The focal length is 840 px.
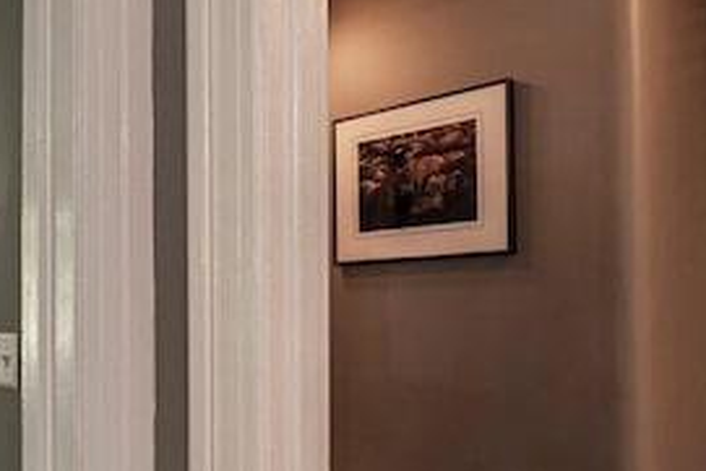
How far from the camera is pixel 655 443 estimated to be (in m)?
1.95

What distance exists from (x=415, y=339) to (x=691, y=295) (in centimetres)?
63

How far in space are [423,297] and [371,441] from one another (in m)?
0.41

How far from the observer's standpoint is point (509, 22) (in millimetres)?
2144

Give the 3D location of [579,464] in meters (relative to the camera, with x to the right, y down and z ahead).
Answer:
(0.49, 0.51, 1.95)

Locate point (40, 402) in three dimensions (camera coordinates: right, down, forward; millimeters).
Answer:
(-403, 215, 1021)

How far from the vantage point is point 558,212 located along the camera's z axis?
2039 millimetres

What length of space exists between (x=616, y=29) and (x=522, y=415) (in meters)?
0.86

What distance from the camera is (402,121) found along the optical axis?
2283mm

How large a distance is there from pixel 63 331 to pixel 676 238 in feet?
5.06

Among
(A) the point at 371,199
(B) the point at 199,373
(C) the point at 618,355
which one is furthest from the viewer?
(A) the point at 371,199

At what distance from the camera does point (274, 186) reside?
1.01 meters

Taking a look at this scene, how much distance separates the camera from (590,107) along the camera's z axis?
201 centimetres

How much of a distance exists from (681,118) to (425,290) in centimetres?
68

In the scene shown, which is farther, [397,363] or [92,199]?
[397,363]

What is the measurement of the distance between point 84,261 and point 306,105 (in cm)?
33

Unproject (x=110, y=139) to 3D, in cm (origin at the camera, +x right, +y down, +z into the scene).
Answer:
(-31, -12, 104)

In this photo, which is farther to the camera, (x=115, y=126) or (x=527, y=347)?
(x=527, y=347)

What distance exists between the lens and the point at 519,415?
6.68 feet

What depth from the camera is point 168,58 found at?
110cm

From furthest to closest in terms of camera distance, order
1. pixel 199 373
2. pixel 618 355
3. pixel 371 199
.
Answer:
pixel 371 199, pixel 618 355, pixel 199 373

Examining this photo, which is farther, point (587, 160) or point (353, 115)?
point (353, 115)

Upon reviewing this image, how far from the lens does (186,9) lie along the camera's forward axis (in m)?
1.07
